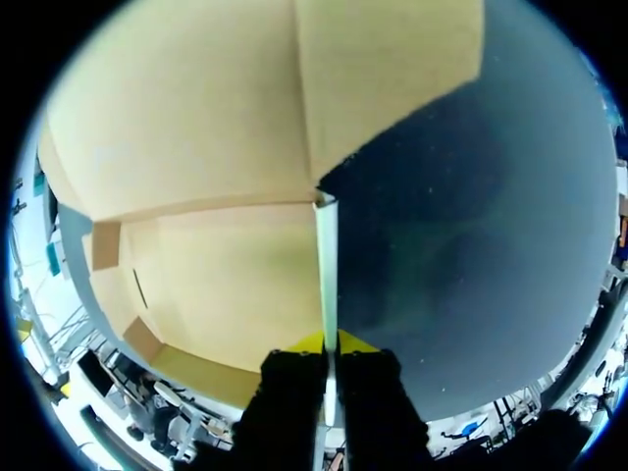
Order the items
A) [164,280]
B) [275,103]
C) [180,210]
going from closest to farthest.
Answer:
[275,103] < [180,210] < [164,280]

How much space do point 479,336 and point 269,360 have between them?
149 mm

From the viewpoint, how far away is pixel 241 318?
0.127 meters

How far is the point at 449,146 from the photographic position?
0.081m

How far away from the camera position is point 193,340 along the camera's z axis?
14.5cm

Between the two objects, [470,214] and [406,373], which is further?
[406,373]

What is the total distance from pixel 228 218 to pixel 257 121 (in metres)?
0.056

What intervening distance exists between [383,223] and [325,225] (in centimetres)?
4.1

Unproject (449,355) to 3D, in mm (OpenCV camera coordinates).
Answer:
(95, 81, 125)

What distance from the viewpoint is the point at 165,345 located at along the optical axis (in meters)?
0.155

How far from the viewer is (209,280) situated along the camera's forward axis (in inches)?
4.72

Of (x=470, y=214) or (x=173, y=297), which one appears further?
(x=173, y=297)

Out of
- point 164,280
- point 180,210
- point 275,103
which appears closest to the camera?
point 275,103

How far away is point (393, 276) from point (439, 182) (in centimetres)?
5.5

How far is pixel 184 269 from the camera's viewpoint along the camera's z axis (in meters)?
0.120

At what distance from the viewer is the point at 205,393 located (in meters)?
0.118

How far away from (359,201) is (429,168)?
0.040 meters

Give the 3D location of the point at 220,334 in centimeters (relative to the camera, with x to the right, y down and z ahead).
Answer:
(-8.5, 6.4, 13.6)

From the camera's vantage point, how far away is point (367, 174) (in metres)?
0.091

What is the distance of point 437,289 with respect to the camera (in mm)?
107

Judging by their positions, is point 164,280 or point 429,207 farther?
point 164,280

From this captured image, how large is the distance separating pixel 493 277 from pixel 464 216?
0.163 feet

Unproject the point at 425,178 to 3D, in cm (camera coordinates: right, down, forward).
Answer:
(4.7, -3.6, 8.8)
